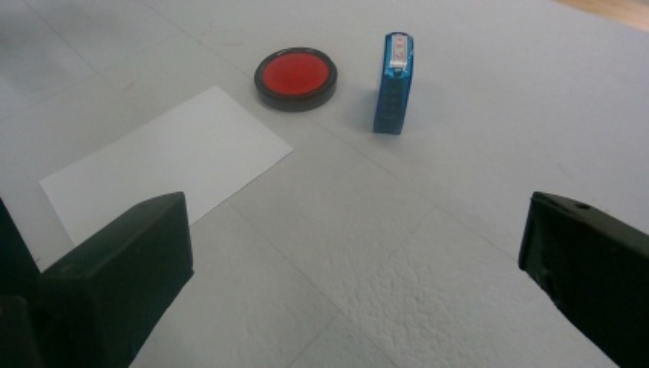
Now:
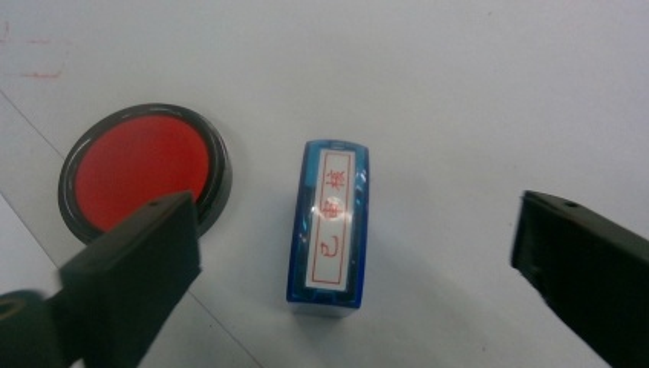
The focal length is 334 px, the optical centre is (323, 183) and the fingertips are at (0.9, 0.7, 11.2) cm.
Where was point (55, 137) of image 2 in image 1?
[243, 68]
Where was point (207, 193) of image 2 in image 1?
[326, 83]
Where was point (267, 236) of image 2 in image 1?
[357, 105]
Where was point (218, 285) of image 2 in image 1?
[334, 122]
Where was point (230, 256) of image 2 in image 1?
[338, 112]
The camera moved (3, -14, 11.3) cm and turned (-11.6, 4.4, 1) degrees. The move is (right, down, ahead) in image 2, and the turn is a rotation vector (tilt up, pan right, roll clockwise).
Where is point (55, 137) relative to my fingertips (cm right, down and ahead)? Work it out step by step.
Same point in image 1: (243, 68)
Lens distortion: small
Corrected for the turn = (243, 68) rotated by (11.6, -4.4, -1) degrees = (203, -17)
Disparity in y = -17 - 137 = -154 px
Pixels from centre = -17 - 183 = -200 px
Depth = (focal length * move down - pixels from centre * move ahead) / disparity = (334 * (-14) - (-200) * 11.3) / (-154) = (-4676 - (-2260)) / (-154) = -2416 / (-154) = 15.7 cm
Right of the camera ≈ -12.8 cm
Down from the camera ≈ -2.2 cm
Offset = (right, down, depth) - fingertips = (-12.8, -2.2, 15.7) - (0.9, 0.7, 11.2) = (-13.7, -2.9, 4.5) cm
If I closed now, would that point be between the fingertips? no
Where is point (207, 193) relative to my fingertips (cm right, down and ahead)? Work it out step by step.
Same point in image 1: (326, 83)
Lens distortion: small
Corrected for the turn = (326, 83) rotated by (11.6, -4.4, -1) degrees = (297, 3)
Disparity in y = 3 - 193 = -190 px
Pixels from centre = 3 - 183 = -180 px
Depth = (focal length * move down - pixels from centre * move ahead) / disparity = (334 * (-14) - (-180) * 11.3) / (-190) = (-4676 - (-2034)) / (-190) = -2642 / (-190) = 13.9 cm
Right of the camera = (x - centre x) * depth / focal length = (207 - 323) * 13.9 / 334 = -4.8 cm
Down from the camera = (y - centre y) * depth / focal length = (193 - 183) * 13.9 / 334 = 0.4 cm
Offset = (right, down, depth) - fingertips = (-4.8, 0.4, 13.9) - (0.9, 0.7, 11.2) = (-5.7, -0.3, 2.7) cm
If I closed now, would that point be between the fingertips? no
